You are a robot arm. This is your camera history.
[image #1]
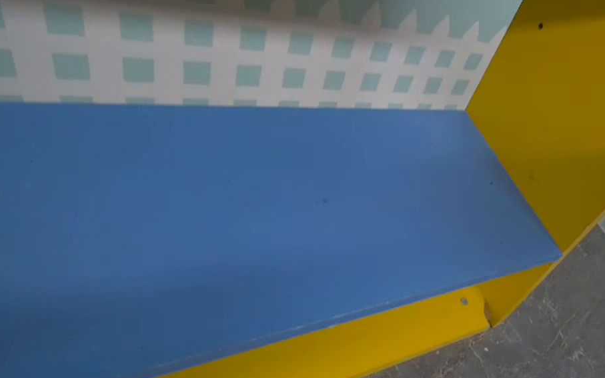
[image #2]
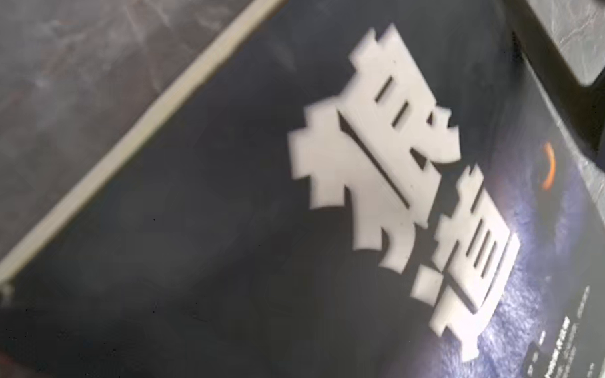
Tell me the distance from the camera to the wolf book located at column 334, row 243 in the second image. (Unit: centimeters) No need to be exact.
Roughly 11 cm.
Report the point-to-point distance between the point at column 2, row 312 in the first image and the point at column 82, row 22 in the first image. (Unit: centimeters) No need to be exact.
Best guess: 35 cm.
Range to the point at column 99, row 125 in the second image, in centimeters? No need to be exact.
Somewhere near 10 cm.
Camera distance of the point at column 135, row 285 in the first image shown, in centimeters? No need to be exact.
The depth is 30 cm.
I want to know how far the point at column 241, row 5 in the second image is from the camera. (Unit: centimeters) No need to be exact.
It's 11 cm away.
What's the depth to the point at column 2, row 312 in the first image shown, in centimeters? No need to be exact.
I'd say 28 cm.
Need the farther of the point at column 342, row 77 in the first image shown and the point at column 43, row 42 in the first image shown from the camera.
I think the point at column 342, row 77 in the first image shown.
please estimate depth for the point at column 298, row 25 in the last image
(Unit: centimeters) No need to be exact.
Its depth is about 11 cm.
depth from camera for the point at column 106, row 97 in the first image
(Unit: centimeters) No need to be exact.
About 61 cm from the camera.
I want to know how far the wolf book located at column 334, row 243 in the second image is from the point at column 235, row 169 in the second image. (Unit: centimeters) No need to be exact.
Estimated: 3 cm.
